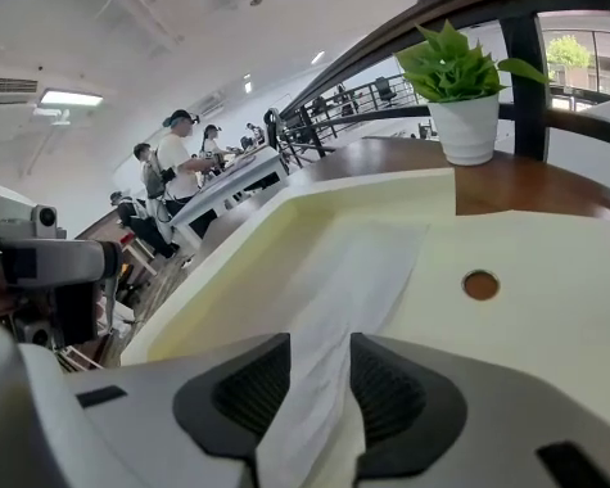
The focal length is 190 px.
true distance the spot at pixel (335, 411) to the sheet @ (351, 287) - 10.0 cm.
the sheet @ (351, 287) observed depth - 17.0 cm.
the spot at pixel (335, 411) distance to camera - 9.7 cm.
